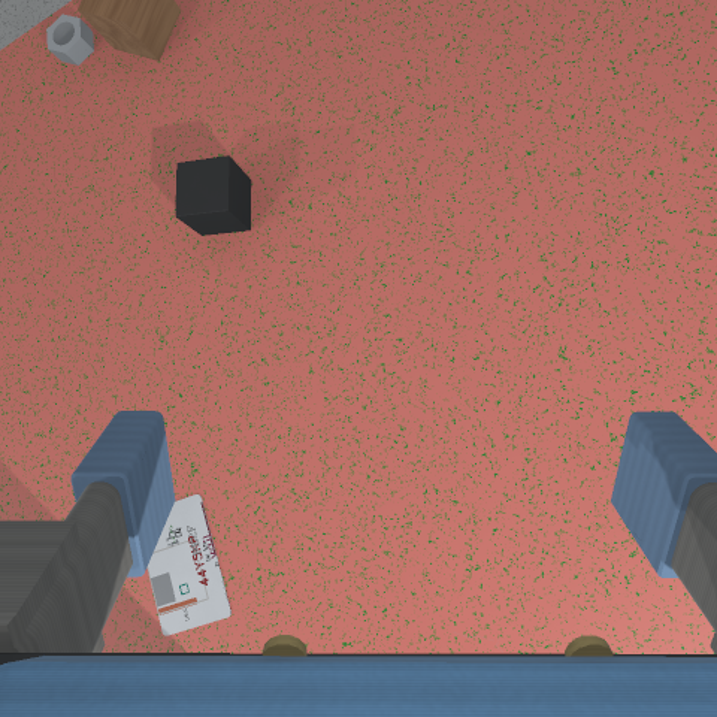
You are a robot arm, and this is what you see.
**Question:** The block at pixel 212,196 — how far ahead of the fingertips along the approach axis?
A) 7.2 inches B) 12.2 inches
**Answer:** B

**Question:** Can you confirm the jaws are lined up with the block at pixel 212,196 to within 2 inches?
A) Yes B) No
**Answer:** B

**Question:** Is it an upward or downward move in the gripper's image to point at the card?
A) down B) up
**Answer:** A

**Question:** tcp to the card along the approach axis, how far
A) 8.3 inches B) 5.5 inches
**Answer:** A

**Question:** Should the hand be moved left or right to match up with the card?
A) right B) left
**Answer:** B

